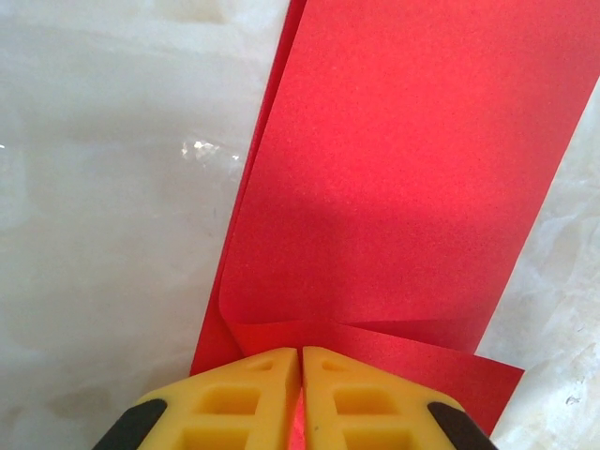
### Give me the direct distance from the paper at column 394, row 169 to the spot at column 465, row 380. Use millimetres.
75

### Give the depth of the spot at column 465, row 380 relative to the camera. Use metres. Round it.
0.12

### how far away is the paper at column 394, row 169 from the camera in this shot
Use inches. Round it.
4

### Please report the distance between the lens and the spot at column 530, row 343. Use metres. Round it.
0.14

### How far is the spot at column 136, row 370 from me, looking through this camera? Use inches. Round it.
3

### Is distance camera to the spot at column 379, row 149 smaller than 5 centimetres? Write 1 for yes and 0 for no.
0

